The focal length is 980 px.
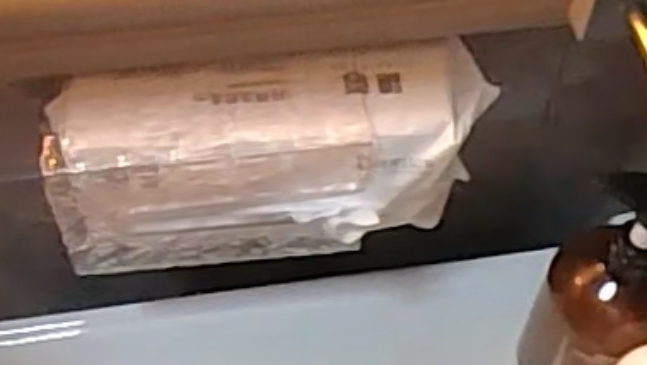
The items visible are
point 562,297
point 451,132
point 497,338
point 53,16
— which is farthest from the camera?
point 497,338

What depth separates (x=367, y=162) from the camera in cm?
51.9

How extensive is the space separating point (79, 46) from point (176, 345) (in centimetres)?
24.5

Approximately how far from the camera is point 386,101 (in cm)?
52.0

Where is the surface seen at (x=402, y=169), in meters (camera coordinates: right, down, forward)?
(0.041, -0.007, 0.524)

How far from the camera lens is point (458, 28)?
525 millimetres

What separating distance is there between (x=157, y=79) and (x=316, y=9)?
0.093 meters

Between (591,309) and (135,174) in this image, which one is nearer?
(135,174)

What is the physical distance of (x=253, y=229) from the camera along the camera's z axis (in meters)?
0.551

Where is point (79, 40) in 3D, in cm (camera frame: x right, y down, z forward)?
(-12.4, -7.3, 49.2)

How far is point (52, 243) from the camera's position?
0.715 metres

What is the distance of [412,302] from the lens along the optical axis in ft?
2.227

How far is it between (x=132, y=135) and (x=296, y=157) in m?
0.086

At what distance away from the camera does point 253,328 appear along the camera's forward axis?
26.27 inches

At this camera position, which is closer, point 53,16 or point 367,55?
point 53,16

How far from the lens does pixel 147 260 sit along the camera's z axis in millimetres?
561

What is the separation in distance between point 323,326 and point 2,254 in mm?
245

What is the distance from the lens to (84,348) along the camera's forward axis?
2.145 ft

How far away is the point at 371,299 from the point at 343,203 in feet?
0.536

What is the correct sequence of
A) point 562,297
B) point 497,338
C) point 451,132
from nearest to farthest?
point 451,132
point 562,297
point 497,338

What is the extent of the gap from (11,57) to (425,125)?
0.716 ft

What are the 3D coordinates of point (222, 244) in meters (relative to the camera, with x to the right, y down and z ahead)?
(-0.058, 0.036, 0.561)

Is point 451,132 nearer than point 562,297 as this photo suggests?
Yes
